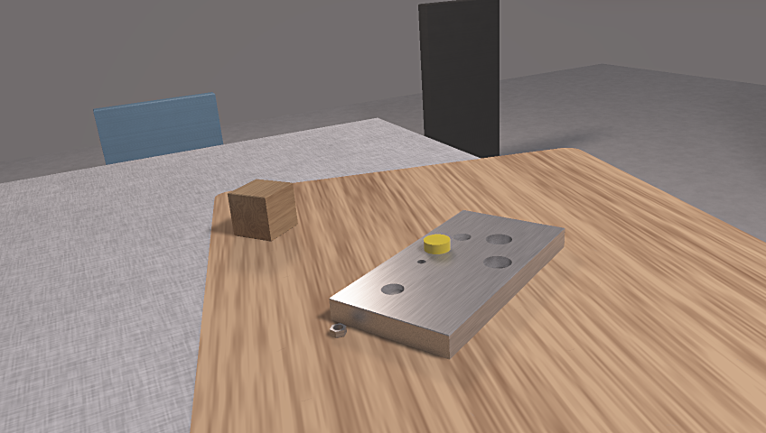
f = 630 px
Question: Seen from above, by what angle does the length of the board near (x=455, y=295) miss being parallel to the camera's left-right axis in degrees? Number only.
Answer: 54

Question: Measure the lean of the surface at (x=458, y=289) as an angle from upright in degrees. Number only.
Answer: 90

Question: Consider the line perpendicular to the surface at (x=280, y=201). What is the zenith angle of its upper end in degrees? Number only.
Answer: 90

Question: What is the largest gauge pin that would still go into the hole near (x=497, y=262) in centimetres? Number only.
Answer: 2

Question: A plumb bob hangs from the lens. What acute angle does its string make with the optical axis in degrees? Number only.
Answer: 69

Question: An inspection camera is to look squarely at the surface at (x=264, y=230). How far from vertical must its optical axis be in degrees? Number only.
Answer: 90

